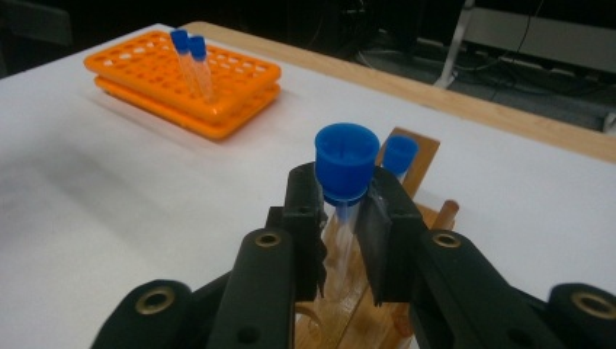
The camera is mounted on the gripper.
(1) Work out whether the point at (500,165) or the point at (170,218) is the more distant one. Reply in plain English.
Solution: Of the pair the point at (500,165) and the point at (170,218), the one farther out is the point at (500,165).
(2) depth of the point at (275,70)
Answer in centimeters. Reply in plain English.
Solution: The scene depth at the point at (275,70) is 38.6 centimetres.
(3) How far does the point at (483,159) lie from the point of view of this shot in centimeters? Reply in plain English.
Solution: The z-distance from the camera to the point at (483,159) is 34.1 centimetres.
